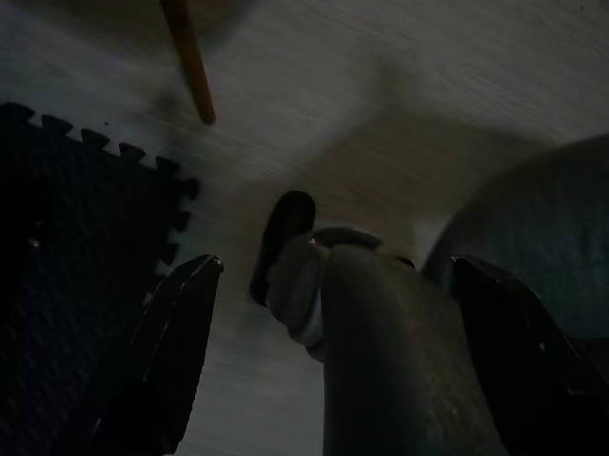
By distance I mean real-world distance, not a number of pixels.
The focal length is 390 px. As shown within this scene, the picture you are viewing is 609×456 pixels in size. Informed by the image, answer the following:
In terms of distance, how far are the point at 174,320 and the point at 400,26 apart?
633 mm

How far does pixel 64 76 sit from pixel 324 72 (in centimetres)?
36.3

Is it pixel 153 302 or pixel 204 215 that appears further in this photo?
pixel 204 215

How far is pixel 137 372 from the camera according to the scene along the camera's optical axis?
0.066 meters

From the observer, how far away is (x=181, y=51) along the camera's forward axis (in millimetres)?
432

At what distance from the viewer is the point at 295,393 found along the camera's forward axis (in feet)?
1.955

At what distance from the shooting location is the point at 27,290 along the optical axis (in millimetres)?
504

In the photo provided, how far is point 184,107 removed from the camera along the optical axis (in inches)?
21.85

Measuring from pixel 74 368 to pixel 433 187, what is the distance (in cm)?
57.5

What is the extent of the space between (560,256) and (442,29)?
19.65 inches

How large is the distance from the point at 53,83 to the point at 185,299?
0.584 m

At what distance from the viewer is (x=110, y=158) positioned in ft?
1.750

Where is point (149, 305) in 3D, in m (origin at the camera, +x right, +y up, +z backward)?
(-0.033, -0.016, -0.081)

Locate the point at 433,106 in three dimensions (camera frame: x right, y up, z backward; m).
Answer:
(0.192, 0.186, -0.601)

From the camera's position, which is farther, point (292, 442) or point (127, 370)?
point (292, 442)

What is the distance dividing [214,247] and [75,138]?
238 mm

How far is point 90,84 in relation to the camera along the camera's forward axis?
1.742 ft

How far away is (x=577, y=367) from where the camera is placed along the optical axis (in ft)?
0.226

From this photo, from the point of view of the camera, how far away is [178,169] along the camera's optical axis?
0.556 metres

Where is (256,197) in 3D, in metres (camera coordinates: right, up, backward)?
(-0.078, 0.044, -0.573)

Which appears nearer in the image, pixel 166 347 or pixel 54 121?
pixel 166 347
